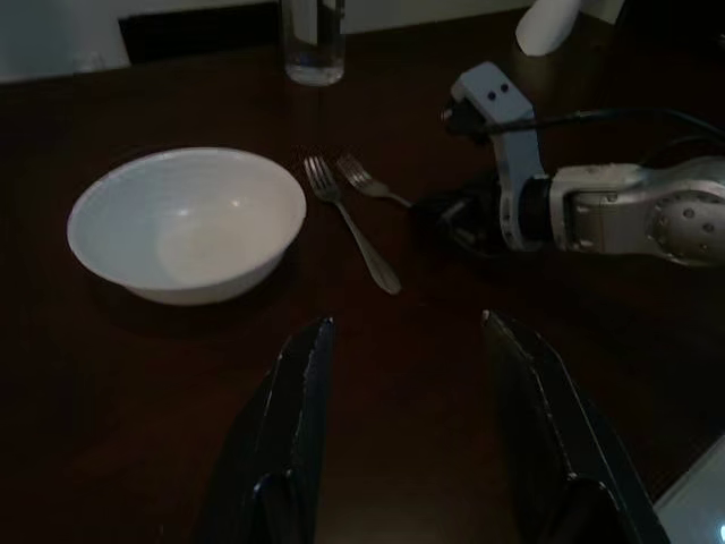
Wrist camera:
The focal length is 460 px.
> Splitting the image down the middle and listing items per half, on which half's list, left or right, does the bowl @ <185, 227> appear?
left
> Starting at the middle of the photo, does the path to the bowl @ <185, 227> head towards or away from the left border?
towards
